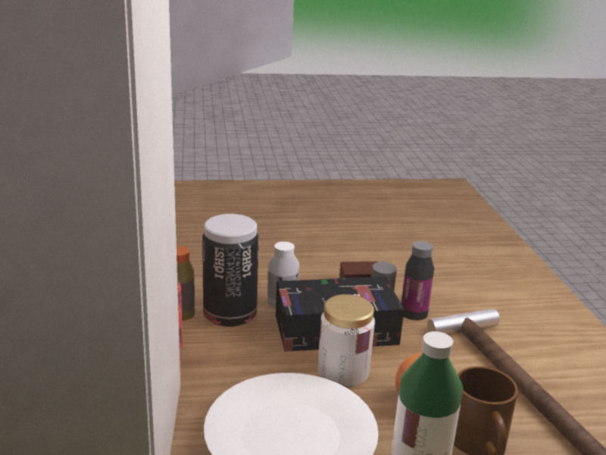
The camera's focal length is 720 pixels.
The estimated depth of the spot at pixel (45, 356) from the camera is 24 inches.
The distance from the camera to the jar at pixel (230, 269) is 40 inches.
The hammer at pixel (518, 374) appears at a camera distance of 37 inches.
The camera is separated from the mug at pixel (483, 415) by 32 inches.
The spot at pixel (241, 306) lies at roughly 41 inches from the camera.
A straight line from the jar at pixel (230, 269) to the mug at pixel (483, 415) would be 16 inches long.
